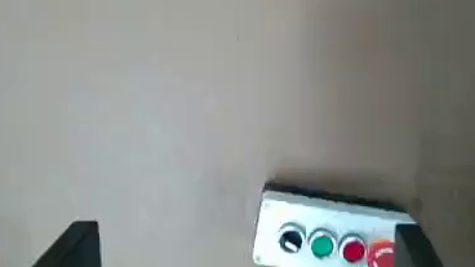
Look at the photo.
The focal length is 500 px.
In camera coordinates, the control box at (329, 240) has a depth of 52.0 cm.
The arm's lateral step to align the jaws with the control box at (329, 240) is 5.7 cm right.
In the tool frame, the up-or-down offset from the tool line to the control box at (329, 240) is 17.3 cm down.
